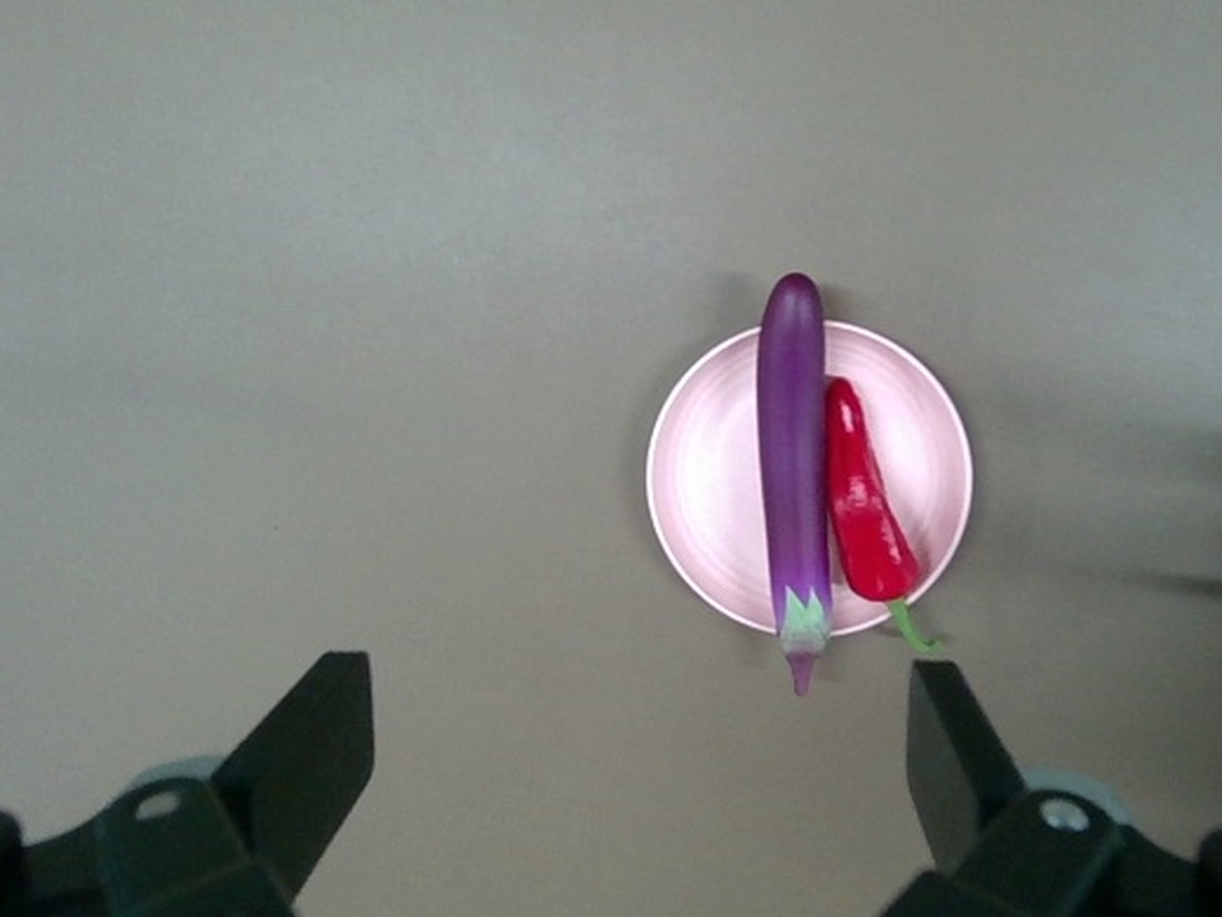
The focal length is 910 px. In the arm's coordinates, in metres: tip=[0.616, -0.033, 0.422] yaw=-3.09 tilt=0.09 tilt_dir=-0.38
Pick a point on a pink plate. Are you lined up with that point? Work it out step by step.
Pink plate: pixel (703, 445)
Where the gripper would land: (739, 433)
Gap right in the image ≈ -0.023 m
Gap up in the image ≈ -0.008 m
Image right, in the arm's axes = (cos(yaw), sin(yaw)) = (cos(-3.09), sin(-3.09)) = (-0.999, -0.052)
Image up, in the arm's axes = (-sin(yaw), cos(yaw)) = (0.052, -0.999)
Move = gap right × image right + gap up × image up = -0.023 × (-0.999, -0.052) + (-0.008) × (0.052, -0.999) = (0.023, 0.009) m
Goal = tip + move = (0.616, -0.033) + (0.023, 0.009) = (0.639, -0.024) m
Distance to move = √(0.023² + 0.009²) = 0.025 m
Lined up (within 0.02 m)? 0.025 ≥ 0.02, so no
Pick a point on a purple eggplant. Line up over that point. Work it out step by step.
Purple eggplant: pixel (793, 335)
Where the gripper would land: (739, 433)
Gap right in the image ≈ 0.033 m
Gap up in the image ≈ 0.061 m
Image right, in the arm's axes = (cos(yaw), sin(yaw)) = (cos(-3.09), sin(-3.09)) = (-0.999, -0.052)
Image up, in the arm's axes = (-sin(yaw), cos(yaw)) = (0.052, -0.999)
Move = gap right × image right + gap up × image up = 0.033 × (-0.999, -0.052) + 0.061 × (0.052, -0.999) = (-0.030, -0.063) m
Goal = tip + move = (0.616, -0.033) + (-0.030, -0.063) = (0.586, -0.096) m
Distance to move = √((-0.030)² + (-0.063)²) = 0.070 m
Lined up already (within 0.02 m)? 0.070 ≥ 0.02, so no
